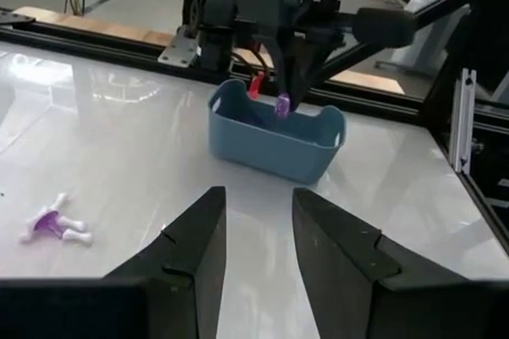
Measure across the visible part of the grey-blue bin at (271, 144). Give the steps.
Physical span ≈ 14.0 cm
Edge pixels: (208, 115), (337, 150)
Span in pixels = √((337 - 208)² + (150 - 115)²) = 134 px
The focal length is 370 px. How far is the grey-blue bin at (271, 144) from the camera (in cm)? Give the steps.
Depth = focal length × physical span / span in pixels = 370 × 14.0 / 134 = 38.7 cm
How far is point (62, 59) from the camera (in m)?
0.556
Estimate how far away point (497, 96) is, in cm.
202.8
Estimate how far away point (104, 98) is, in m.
0.488
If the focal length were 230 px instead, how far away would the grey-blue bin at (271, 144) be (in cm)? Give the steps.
Depth = focal length × physical span / span in pixels = 230 × 14.0 / 134 = 24.0 cm
